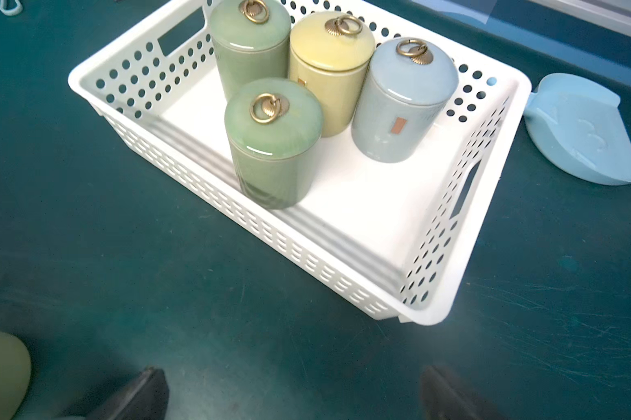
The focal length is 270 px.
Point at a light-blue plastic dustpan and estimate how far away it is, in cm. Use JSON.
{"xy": [575, 126], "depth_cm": 34.4}
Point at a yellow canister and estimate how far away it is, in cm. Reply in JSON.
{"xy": [330, 39], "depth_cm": 25.4}
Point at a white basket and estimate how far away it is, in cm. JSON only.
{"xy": [382, 228], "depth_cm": 29.0}
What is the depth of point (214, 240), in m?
0.274
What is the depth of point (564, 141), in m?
0.319
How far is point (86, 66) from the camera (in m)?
0.234
